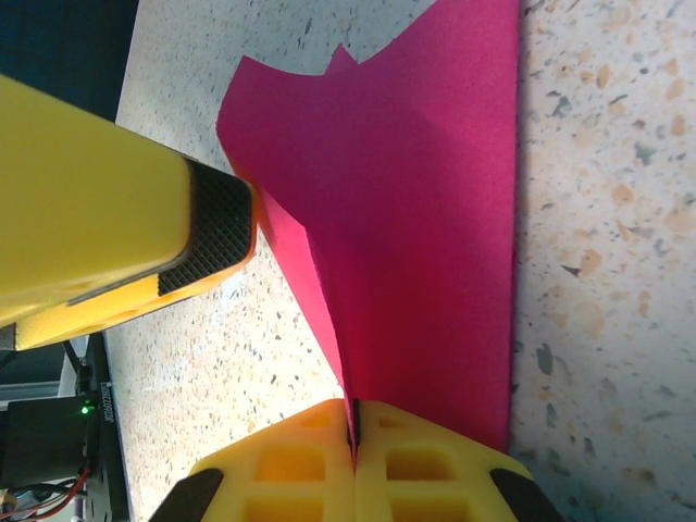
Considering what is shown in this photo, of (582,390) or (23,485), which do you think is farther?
(23,485)

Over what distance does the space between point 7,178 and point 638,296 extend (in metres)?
0.08

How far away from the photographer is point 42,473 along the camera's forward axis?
0.31 m

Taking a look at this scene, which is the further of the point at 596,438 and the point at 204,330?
the point at 204,330

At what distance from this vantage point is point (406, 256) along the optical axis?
0.320ft

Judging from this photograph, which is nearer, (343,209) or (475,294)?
(475,294)

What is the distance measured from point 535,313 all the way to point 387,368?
3.6 centimetres

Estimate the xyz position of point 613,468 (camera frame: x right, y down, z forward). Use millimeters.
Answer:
(40, 31, 64)

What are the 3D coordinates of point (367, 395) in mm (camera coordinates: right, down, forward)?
(4, 31, 101)

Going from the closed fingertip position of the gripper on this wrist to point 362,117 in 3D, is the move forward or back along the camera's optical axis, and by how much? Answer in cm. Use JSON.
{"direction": "forward", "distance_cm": 2.1}

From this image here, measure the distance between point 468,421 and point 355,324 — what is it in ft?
0.12

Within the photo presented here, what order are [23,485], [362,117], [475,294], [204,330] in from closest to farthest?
[475,294], [362,117], [204,330], [23,485]

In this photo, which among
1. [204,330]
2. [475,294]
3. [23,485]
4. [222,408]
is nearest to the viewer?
[475,294]

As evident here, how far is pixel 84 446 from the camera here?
0.33 meters

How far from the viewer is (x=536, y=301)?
0.250 ft

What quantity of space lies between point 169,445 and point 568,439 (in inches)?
8.57

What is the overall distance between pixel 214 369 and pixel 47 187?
153 millimetres

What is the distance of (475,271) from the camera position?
0.276 feet

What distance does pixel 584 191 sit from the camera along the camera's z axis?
0.07 meters

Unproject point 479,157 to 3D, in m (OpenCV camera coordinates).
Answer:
(0.026, -0.022, 0.086)

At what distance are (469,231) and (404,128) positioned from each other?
3.2cm

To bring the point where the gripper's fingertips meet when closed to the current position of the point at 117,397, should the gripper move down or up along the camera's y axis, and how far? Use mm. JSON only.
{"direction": "down", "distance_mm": 72}

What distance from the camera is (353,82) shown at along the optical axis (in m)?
0.12

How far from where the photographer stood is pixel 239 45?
201 millimetres

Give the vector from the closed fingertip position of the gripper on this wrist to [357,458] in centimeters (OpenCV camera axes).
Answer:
(0.0, -0.5, -2.7)

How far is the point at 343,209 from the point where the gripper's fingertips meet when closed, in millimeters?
54

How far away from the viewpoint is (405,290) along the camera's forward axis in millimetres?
97
